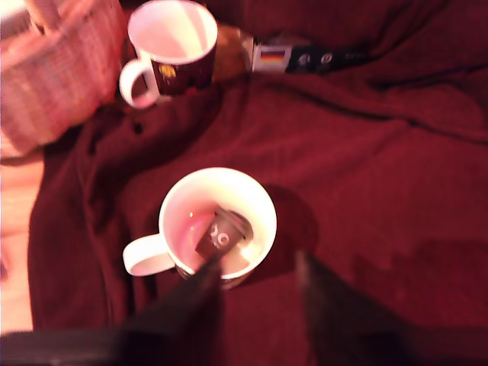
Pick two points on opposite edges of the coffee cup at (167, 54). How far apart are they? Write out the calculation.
Real size ≈ 7.2 cm
Endpoints: (135, 50), (213, 61)
Apparent size = √((213 − 135)² + (61 − 50)²) = 79 px
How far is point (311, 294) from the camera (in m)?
0.105
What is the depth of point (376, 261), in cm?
32.3
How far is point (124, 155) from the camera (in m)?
0.307
